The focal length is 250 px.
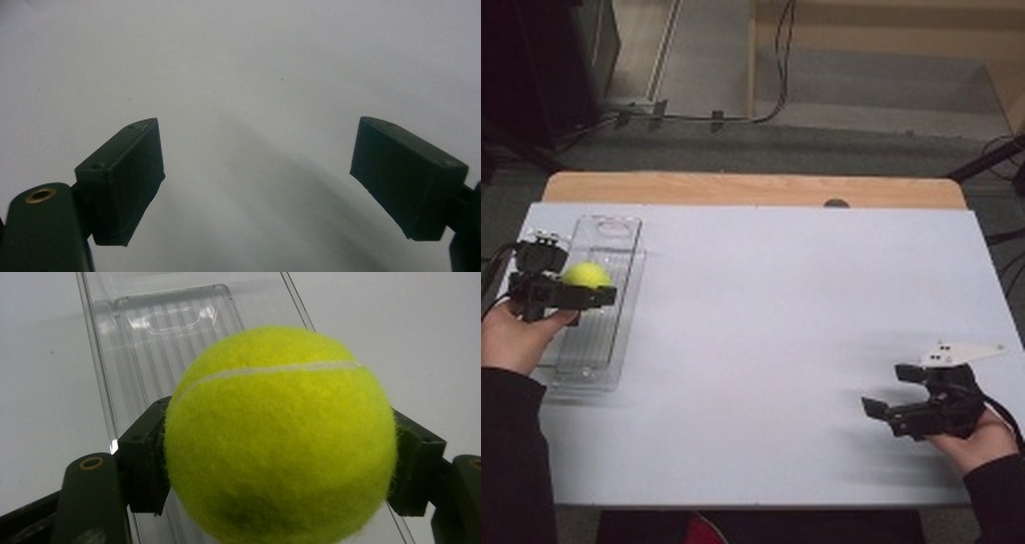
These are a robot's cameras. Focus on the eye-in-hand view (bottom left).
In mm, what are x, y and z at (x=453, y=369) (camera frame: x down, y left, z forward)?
(-36, -202, 232)

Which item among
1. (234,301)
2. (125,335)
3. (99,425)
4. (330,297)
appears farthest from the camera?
(330,297)

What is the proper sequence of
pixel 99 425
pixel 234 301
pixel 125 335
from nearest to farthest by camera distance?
1. pixel 99 425
2. pixel 125 335
3. pixel 234 301

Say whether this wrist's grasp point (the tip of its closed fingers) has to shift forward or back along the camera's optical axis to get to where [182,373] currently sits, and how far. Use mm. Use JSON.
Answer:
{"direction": "forward", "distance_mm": 75}

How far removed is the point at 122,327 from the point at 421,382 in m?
0.260

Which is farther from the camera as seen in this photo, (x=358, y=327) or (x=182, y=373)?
(x=358, y=327)

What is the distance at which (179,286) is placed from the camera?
0.211 metres

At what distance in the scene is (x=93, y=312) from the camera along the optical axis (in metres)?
0.192

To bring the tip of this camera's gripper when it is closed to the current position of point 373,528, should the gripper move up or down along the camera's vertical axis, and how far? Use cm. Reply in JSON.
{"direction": "down", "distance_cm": 8.4}

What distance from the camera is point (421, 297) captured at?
0.841 feet

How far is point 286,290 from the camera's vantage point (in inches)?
9.01

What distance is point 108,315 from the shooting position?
193 mm

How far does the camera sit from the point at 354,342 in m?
0.223

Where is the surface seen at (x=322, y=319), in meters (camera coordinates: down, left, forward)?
(-0.082, -0.075, 0.225)

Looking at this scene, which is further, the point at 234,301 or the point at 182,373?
the point at 234,301

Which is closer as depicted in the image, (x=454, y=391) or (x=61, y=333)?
(x=61, y=333)

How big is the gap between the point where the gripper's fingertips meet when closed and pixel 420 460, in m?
0.060

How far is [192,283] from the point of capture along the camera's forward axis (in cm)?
21.4

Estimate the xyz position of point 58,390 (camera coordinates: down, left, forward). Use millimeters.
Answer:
(-13, 128, 172)

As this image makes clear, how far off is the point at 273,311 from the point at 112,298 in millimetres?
135

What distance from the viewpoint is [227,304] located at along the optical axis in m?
0.213

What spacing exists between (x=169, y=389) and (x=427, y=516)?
0.214 metres

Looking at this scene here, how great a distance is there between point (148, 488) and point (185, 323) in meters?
0.158

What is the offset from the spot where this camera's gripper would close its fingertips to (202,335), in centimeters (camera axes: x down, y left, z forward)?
(-6.2, 4.1, 8.9)

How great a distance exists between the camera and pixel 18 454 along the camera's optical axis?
156mm

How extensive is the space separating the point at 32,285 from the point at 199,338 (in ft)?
0.449
